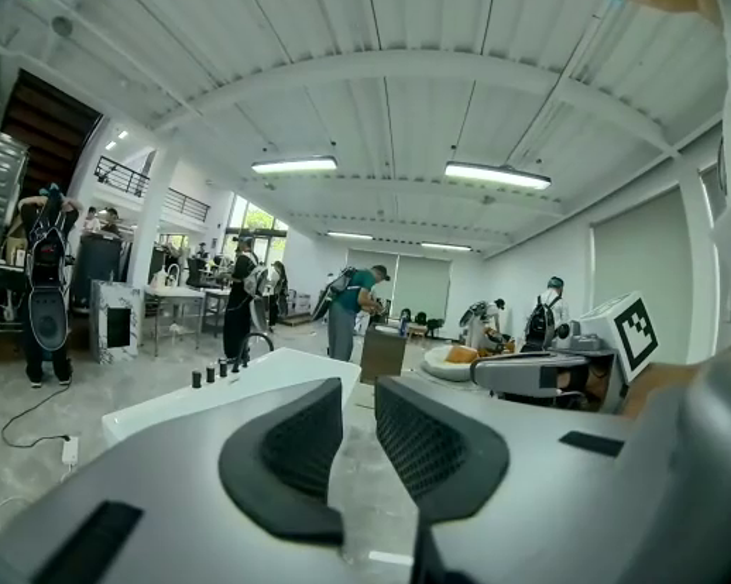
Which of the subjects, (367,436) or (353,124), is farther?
(353,124)

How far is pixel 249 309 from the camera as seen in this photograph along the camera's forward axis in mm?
2424

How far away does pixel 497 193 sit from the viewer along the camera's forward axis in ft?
8.551

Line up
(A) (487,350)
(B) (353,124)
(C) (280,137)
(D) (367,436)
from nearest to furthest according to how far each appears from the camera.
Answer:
(D) (367,436) < (B) (353,124) < (C) (280,137) < (A) (487,350)

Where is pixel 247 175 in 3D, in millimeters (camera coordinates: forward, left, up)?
(3071, 2039, 2005)

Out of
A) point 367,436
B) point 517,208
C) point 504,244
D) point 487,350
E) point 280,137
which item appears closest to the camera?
point 367,436

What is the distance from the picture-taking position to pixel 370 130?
76.58 inches

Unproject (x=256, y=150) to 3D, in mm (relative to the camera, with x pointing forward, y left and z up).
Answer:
(2346, 1493, 1935)

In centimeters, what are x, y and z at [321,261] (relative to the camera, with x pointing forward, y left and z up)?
(559.4, 119.4, 81.4)

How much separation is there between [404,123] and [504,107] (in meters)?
0.977

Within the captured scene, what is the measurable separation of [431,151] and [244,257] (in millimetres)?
2619

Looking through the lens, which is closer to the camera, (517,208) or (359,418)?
(359,418)

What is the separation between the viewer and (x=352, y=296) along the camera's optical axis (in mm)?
2429

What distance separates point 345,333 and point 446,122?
249.0 cm

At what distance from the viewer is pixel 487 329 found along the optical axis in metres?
3.743

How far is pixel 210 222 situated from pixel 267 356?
5.478 m

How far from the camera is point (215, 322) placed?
3201 millimetres

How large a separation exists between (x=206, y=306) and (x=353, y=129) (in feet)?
11.564

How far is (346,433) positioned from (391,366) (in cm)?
94.7

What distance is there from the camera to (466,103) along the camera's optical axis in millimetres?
1381

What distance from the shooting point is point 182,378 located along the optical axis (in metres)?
1.699

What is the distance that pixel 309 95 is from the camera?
1468 millimetres

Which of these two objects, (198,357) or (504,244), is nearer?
(198,357)
